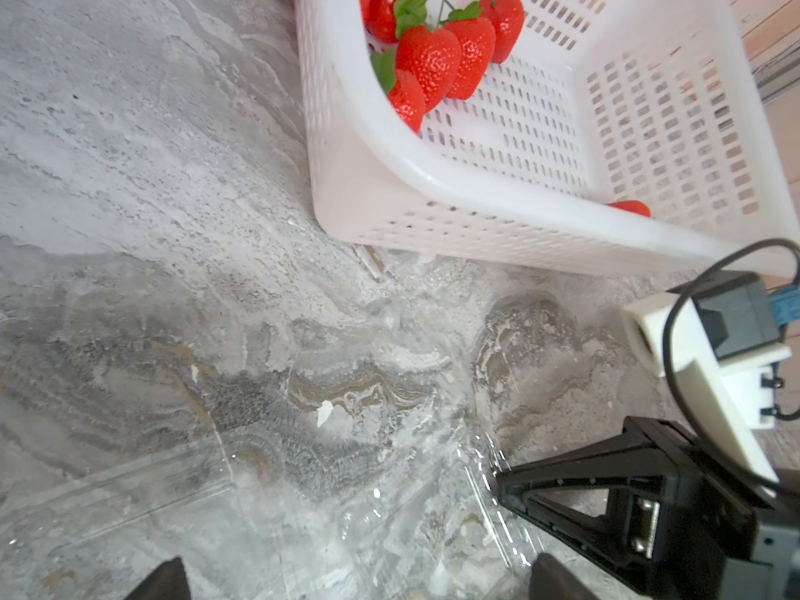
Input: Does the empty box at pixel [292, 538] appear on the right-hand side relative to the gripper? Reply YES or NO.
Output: NO
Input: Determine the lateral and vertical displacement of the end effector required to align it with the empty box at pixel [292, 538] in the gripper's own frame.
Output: It's 28 mm to the left and 59 mm down.
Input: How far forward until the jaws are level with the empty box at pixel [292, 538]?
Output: Around 57 mm to go.
